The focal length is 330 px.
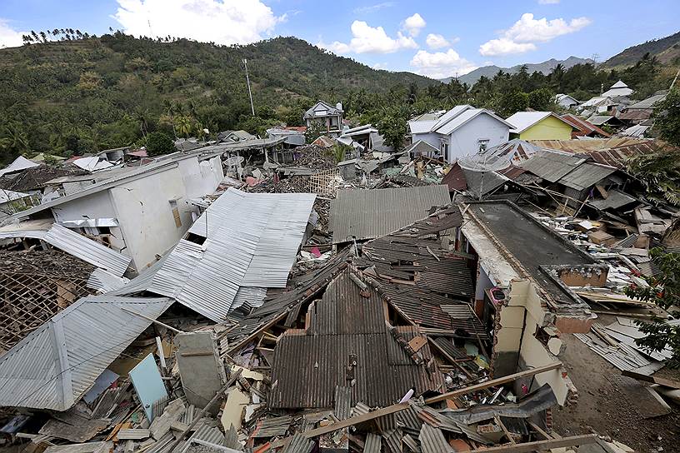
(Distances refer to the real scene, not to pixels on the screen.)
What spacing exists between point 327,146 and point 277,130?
13622mm

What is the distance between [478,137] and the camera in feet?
99.3

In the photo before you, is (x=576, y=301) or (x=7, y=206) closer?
(x=576, y=301)

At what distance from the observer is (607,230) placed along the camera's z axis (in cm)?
1434

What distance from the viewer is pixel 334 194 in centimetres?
2038

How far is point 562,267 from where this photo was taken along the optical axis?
279 inches

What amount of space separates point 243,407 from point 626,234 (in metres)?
16.0

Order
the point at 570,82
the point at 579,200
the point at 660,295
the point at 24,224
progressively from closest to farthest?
the point at 660,295 < the point at 24,224 < the point at 579,200 < the point at 570,82

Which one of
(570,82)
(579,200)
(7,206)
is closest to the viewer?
(579,200)

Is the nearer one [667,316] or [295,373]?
[295,373]

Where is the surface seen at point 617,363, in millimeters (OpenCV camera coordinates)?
(6275, 3105, 7418)

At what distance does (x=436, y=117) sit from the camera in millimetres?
42406

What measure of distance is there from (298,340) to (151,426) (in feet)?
11.0

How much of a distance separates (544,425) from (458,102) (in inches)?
2351

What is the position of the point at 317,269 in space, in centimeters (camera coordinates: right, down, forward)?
(-78, 151, 1155)

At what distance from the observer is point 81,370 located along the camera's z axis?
7094 millimetres

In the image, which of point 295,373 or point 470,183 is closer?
point 295,373

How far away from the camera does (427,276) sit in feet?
31.1

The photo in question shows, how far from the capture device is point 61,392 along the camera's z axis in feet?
21.5

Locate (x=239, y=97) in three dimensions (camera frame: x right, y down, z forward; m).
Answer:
(-21.15, -27.30, 69.00)

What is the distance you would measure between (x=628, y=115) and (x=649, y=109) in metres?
3.80

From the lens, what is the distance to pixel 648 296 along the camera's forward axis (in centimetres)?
548

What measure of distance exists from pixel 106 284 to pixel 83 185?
745 cm
